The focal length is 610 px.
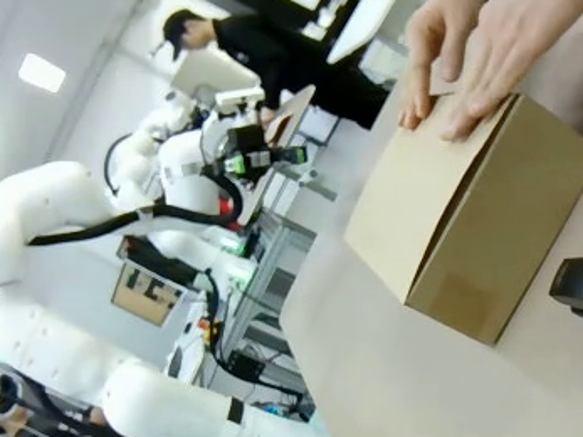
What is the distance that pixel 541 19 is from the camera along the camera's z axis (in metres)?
0.390

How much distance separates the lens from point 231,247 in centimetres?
275.0

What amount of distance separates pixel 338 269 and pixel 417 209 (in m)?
0.465

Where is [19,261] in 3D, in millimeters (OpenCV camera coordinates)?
(-448, 57, 937)

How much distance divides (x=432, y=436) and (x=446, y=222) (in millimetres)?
185

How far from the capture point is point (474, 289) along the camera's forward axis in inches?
18.20

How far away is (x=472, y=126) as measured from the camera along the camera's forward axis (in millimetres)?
456

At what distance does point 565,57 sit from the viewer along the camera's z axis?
57.3 centimetres

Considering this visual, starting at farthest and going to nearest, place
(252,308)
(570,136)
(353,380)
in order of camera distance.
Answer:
(252,308) > (353,380) > (570,136)

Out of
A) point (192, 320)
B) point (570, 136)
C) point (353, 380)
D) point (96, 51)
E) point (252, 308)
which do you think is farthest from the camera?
point (96, 51)

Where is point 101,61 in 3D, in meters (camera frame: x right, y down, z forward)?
(-1.918, -1.592, 5.837)

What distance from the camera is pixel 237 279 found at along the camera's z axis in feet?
8.106

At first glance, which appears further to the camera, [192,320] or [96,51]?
[96,51]

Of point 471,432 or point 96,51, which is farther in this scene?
point 96,51

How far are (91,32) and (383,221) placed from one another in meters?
5.198

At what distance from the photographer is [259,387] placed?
103.51 inches

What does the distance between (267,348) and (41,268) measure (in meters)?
4.070

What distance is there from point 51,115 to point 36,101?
592 millimetres

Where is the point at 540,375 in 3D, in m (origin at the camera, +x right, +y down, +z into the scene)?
(0.173, 0.108, 0.392)

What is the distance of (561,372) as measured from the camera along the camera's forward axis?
0.372m

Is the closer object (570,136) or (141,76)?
(570,136)

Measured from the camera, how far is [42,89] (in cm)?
458.2

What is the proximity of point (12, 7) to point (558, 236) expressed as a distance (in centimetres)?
365.7
